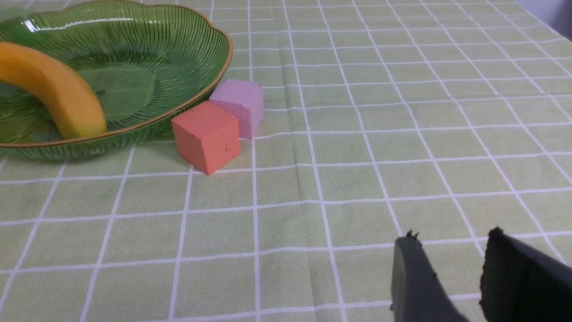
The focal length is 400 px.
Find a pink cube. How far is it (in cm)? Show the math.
Pixel: (237, 95)
Opposite edges: (225, 80), (260, 122)
Size in pixels = sqrt((260 - 225)^2 + (122 - 80)^2) = 55 px
Real size: about 4.9 cm
Depth = focal length * real size / size in pixels = 400 * 4.9 / 55 = 35.6 cm
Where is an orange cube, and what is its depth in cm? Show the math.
Pixel: (205, 126)
Opposite edges: (193, 107), (223, 165)
Size in pixels = sqrt((223 - 193)^2 + (165 - 107)^2) = 65 px
Real size: about 5.3 cm
Depth = focal length * real size / size in pixels = 400 * 5.3 / 65 = 32.6 cm
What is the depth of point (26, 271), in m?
0.26
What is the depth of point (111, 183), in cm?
31.9
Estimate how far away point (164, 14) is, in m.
0.45
